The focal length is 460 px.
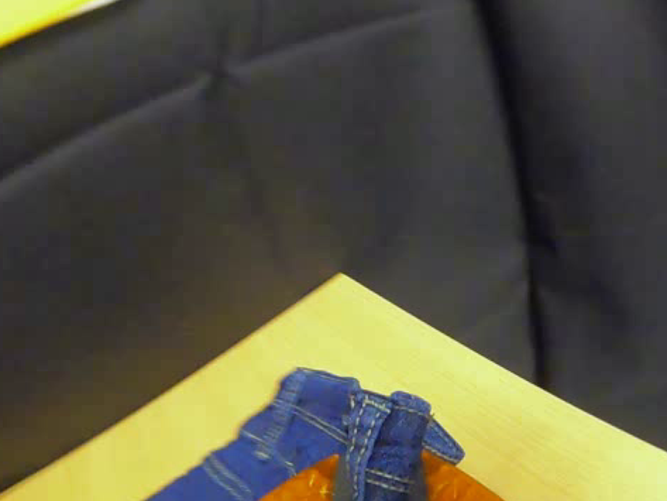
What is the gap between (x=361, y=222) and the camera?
0.38m

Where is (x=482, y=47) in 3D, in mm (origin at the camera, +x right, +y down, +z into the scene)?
(143, -228, 385)

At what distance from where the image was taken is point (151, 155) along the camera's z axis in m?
0.25

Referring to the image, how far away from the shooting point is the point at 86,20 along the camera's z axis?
0.632 ft

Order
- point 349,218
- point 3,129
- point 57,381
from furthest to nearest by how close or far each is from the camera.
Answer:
1. point 349,218
2. point 57,381
3. point 3,129

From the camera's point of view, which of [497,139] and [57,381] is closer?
[57,381]

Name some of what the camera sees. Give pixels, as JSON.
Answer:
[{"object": "waist", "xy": [378, 431]}, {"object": "smooth worktop", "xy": [590, 473]}]

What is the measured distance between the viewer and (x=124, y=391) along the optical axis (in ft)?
0.99

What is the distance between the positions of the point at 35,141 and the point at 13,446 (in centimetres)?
25.8

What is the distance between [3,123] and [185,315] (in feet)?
0.64

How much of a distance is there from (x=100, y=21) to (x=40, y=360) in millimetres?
243

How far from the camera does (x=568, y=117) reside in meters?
0.38

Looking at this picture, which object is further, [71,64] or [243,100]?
[243,100]

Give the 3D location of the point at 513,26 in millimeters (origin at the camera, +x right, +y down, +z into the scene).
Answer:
(169, -247, 360)

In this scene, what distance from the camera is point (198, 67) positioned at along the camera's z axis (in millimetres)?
247

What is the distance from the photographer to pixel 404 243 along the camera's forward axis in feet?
1.36

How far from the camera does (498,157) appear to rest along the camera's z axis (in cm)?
45.0

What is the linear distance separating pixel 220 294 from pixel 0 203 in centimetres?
17.3
